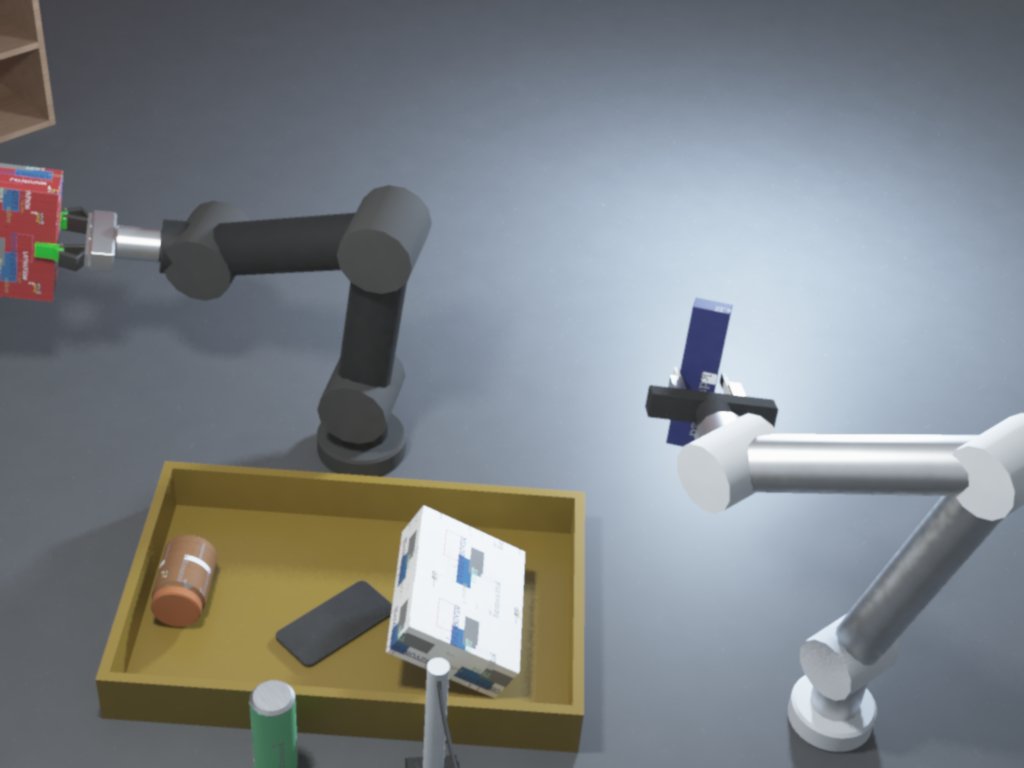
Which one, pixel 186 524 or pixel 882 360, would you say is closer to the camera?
pixel 186 524

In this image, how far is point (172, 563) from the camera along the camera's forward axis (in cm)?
206.0

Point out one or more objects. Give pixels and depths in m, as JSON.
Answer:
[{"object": "phone", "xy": [334, 623], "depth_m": 2.076}]

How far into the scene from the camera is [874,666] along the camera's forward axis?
1.90 metres

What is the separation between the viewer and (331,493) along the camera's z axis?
87.23 inches

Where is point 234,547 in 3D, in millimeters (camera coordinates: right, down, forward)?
(-391, 230, 2184)

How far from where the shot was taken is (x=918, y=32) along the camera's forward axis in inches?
141.78

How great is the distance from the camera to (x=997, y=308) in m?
2.76

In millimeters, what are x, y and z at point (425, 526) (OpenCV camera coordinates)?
(-115, 190, 2065)

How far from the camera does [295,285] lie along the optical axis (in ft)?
8.79

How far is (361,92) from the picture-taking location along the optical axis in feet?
10.56

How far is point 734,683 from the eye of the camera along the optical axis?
6.740 feet

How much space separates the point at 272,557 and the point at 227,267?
0.42m

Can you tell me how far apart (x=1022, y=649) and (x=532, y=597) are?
0.68 m

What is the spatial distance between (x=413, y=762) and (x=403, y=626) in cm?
16.6

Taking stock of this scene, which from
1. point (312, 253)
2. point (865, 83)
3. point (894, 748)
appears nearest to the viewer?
point (894, 748)

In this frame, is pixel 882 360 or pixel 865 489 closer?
pixel 865 489

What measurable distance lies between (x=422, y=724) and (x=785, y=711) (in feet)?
1.57
